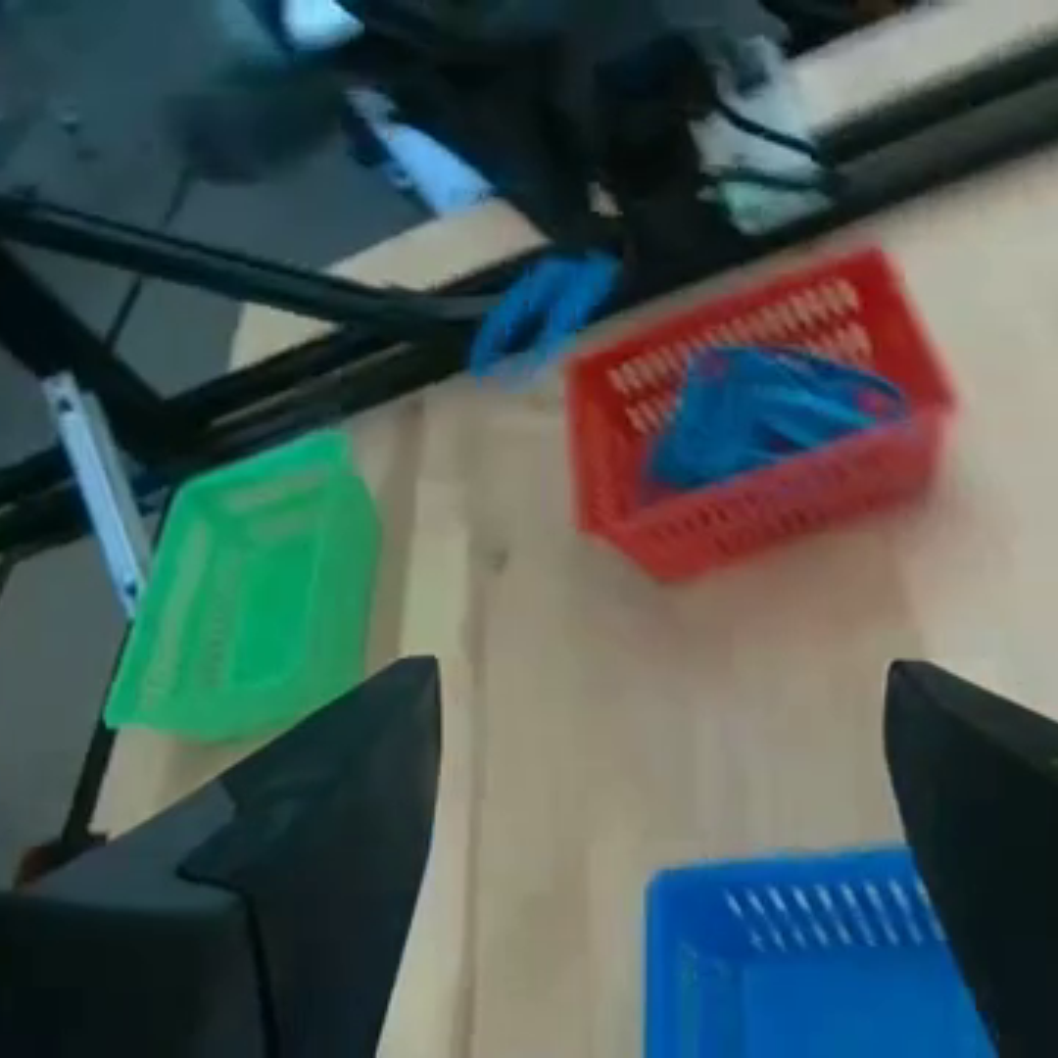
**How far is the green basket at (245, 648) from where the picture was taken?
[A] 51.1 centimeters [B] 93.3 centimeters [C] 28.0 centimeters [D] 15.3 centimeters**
A

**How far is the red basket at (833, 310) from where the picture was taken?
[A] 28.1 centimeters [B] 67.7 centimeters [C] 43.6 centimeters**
C

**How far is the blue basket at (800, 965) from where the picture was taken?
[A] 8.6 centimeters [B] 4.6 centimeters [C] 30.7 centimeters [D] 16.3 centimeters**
C

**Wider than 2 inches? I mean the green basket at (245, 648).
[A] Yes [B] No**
A

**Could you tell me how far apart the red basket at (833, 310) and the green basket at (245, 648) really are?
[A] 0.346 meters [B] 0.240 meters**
A

